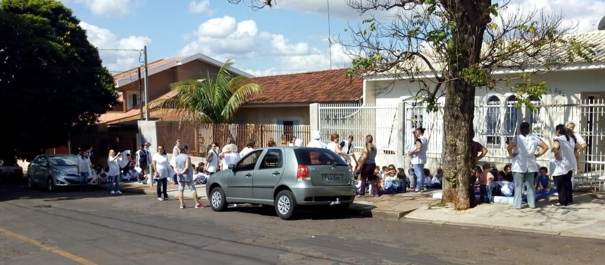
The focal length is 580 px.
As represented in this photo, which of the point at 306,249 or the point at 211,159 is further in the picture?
the point at 211,159

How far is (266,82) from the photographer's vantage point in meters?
28.0

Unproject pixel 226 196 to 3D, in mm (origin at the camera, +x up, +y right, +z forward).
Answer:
(-1417, -1699, 12836)

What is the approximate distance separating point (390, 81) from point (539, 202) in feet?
26.4

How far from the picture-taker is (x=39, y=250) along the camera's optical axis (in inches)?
351

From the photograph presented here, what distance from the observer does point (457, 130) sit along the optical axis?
441 inches

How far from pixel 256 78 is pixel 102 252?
21768 millimetres

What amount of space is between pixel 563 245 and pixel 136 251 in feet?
20.4

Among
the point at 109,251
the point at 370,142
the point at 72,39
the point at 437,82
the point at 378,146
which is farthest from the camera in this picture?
the point at 72,39

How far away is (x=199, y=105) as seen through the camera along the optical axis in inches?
930

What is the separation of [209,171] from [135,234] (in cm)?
755

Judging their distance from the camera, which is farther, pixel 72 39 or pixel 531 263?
pixel 72 39

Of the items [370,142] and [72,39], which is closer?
[370,142]

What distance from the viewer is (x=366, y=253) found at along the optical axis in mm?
7996

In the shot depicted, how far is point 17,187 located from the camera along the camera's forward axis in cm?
2348

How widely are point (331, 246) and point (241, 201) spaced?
4343 millimetres

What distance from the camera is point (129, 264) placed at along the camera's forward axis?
768 centimetres

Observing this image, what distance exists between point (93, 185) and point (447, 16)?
15335 millimetres

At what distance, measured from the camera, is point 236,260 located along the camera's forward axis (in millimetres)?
7707

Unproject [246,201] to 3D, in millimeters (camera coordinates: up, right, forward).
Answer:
(-1477, -1193, 12344)

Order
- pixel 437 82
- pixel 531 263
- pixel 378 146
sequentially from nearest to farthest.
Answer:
pixel 531 263 → pixel 437 82 → pixel 378 146

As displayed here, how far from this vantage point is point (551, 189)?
12172 mm

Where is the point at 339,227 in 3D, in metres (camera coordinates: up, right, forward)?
(-1.71, 0.67, 10.41)
